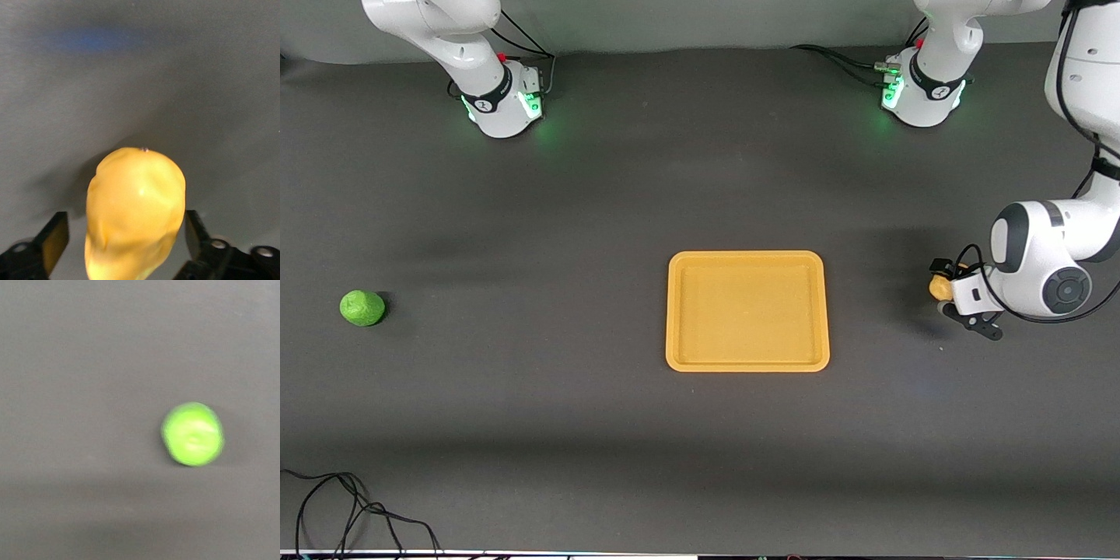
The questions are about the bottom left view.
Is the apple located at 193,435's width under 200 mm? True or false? True.
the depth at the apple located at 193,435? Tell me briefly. Close to 443 mm.
